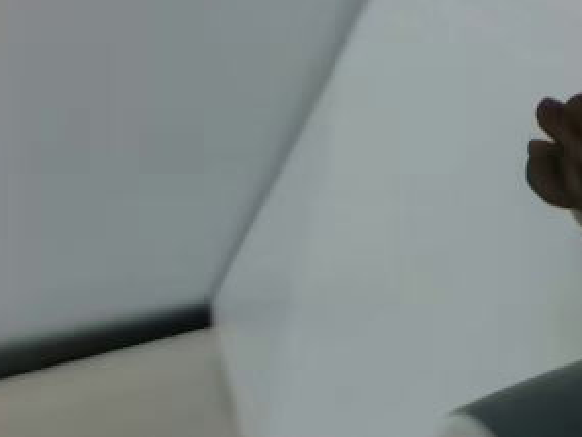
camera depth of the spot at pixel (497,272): 50.4 centimeters
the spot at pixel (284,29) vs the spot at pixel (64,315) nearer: the spot at pixel (284,29)
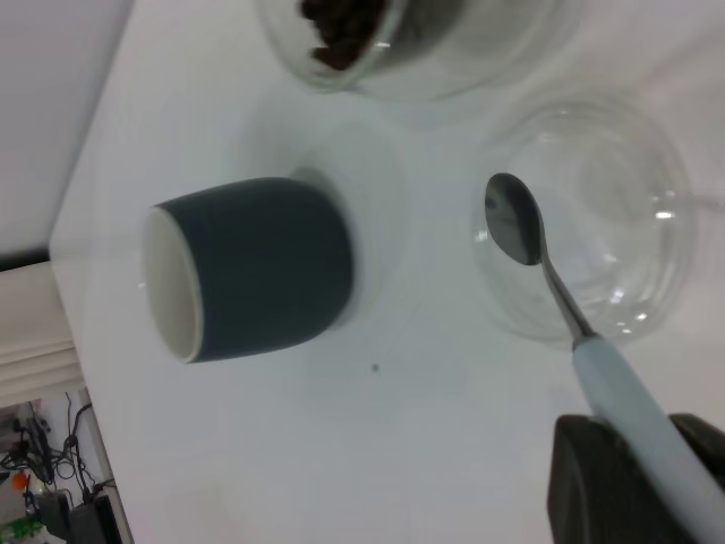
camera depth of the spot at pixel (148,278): 37.0 centimeters
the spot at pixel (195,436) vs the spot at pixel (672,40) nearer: the spot at pixel (672,40)
